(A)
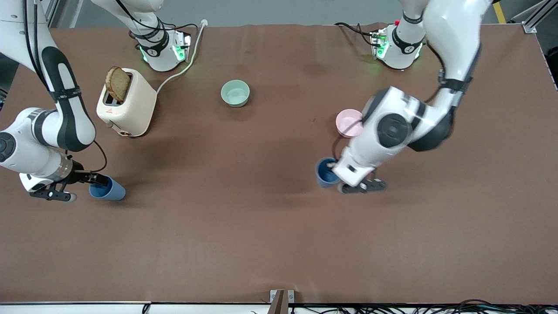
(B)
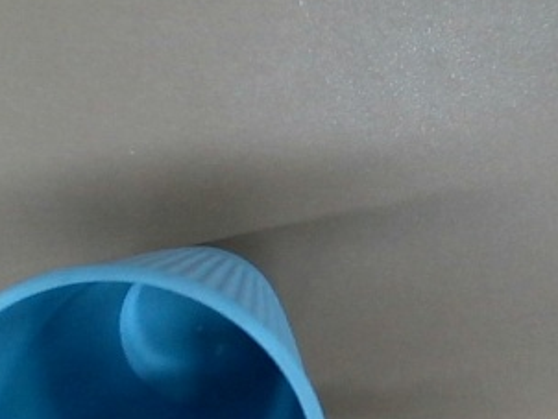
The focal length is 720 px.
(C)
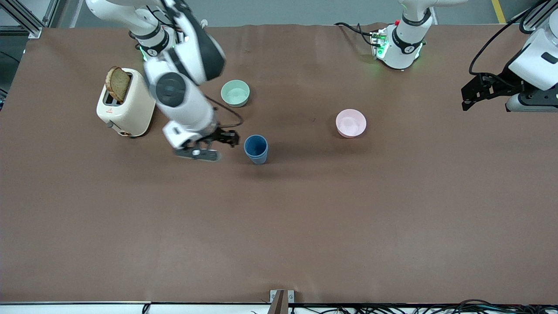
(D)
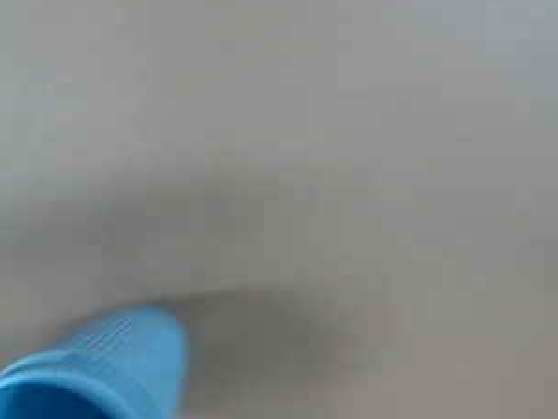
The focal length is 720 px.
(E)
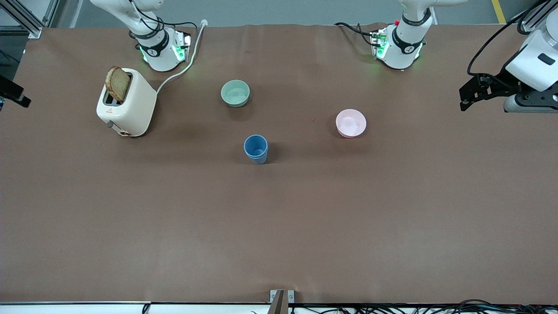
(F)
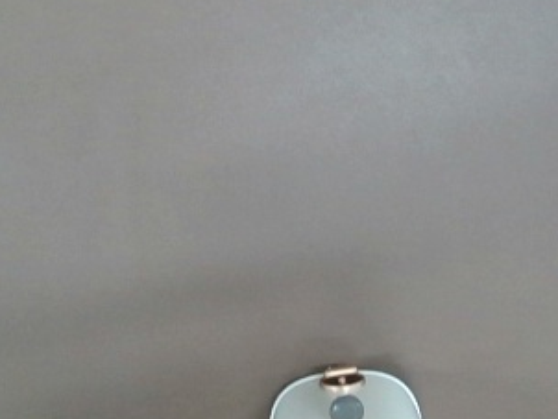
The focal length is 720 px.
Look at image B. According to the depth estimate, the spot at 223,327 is 24 cm from the camera.
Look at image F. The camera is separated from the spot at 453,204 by 62 cm.
